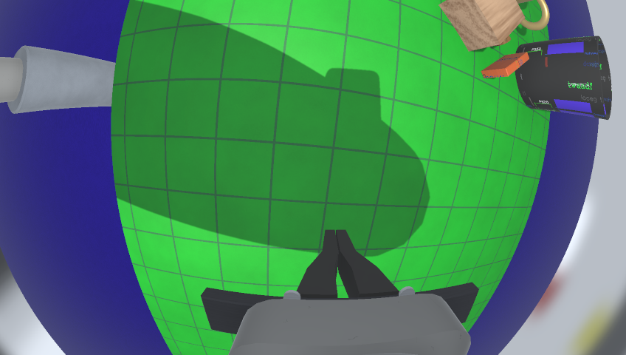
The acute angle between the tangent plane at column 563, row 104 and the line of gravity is 0 deg.
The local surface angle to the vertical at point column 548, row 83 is 0 deg.
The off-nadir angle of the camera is 17 deg.
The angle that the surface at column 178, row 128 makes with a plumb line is 90 deg.
